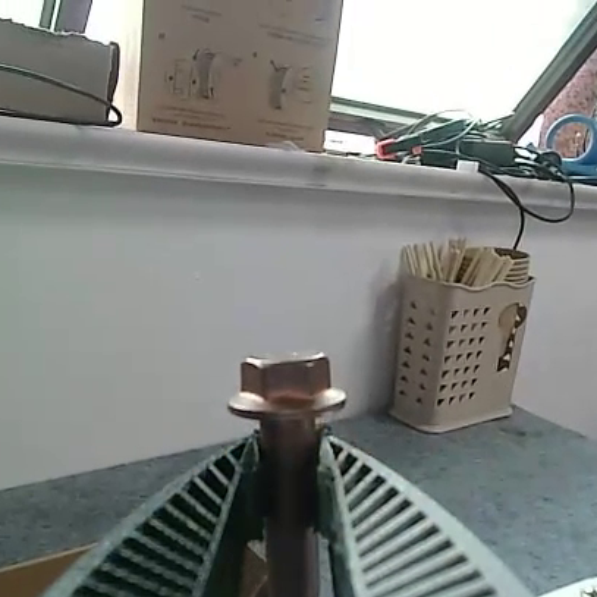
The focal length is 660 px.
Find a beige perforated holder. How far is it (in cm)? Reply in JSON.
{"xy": [461, 336], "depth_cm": 61.9}
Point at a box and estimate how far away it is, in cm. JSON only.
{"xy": [233, 72], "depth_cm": 51.7}
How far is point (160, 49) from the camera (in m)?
0.485
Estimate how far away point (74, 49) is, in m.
0.396
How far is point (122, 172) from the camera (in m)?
0.447
